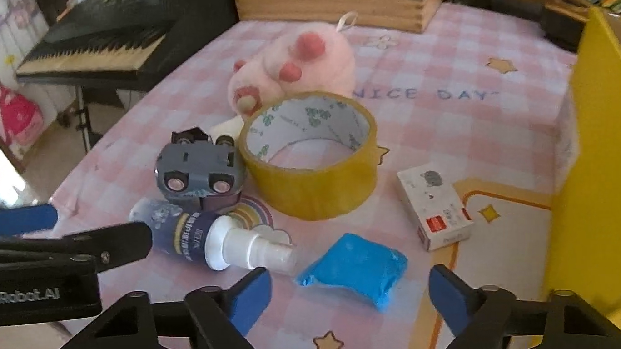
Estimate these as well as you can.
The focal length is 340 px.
Let's figure out how wide the yellow tape roll is. (Unit: inches) -> 3.2
Does the chessboard box at (409, 14) or the pink plush sit farther from the camera? -> chessboard box
I'm curious how wide the small white box at (432, 201) is. (Unit: inches) -> 1.3
How far are the pink plush at (313, 57) and the yellow tape roll at (326, 193) from each other? (Unit: inches) -> 4.1
How far away from the viewer does the small white box at (432, 201) sit? (Unit: inches) -> 7.8
